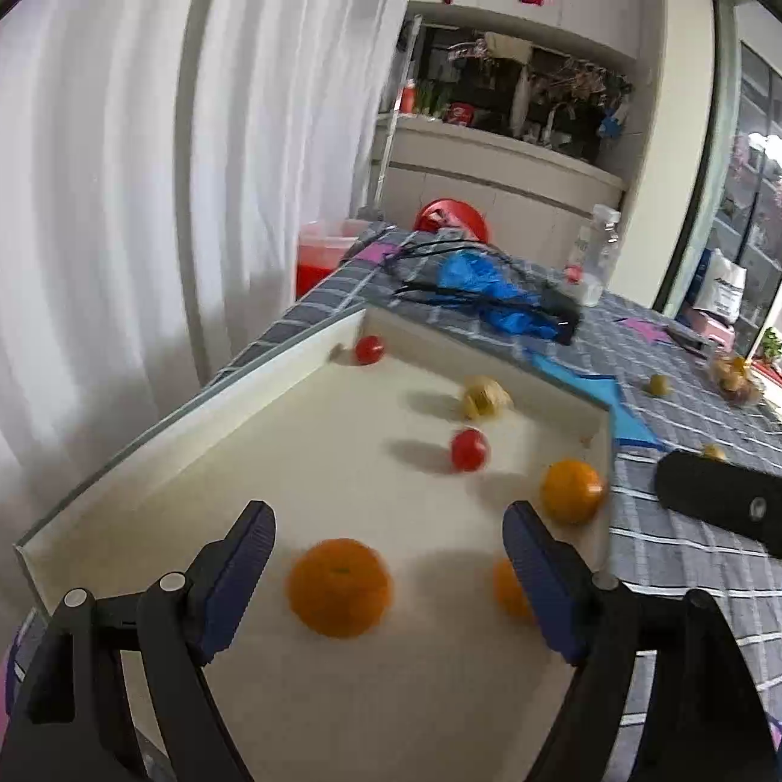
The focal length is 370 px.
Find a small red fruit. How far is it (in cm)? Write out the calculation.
Position in the image: (468, 446)
Endpoints: (470, 428), (470, 471)
Apparent span = 471 - 428 = 43 px
Actual span ≈ 2.4 cm
Distance = focal length × actual span / apparent span = 370 × 2.4 / 43 = 20.7 cm
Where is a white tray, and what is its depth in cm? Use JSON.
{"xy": [452, 690], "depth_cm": 11.4}
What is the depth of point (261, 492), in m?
0.174
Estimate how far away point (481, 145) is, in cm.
121.4
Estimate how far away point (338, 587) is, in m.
0.112
